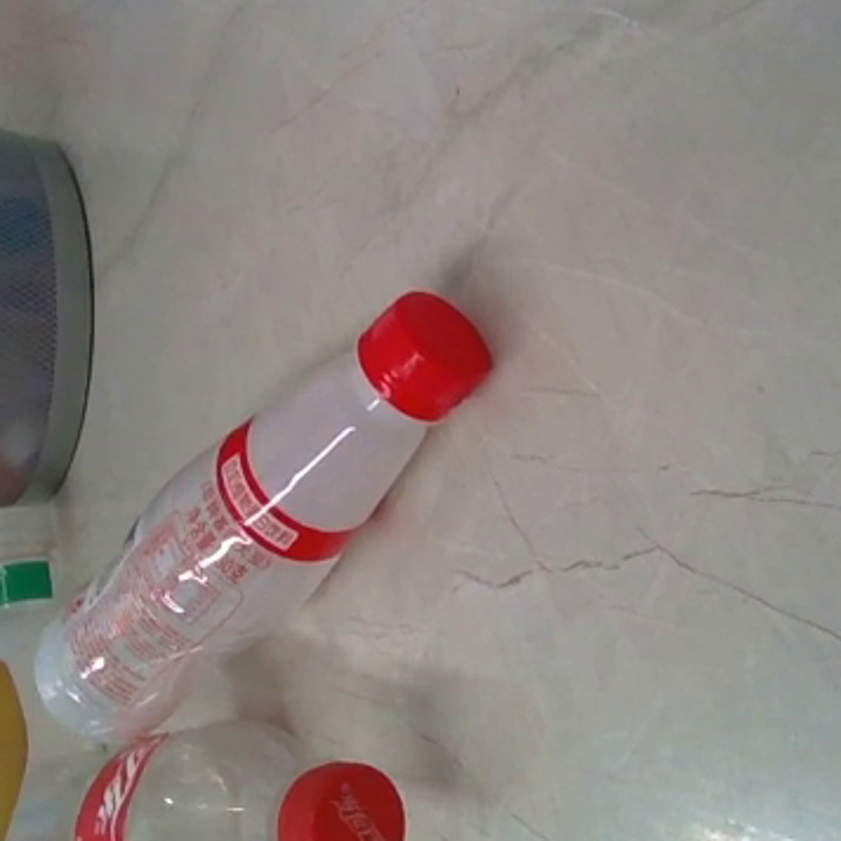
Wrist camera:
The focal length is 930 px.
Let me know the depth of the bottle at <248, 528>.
Maybe 25.3 centimetres.
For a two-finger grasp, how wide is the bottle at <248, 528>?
It's about 4.8 centimetres across.
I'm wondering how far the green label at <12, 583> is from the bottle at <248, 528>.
I'd say 24.9 centimetres.
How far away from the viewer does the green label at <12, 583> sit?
About 44.2 centimetres from the camera.
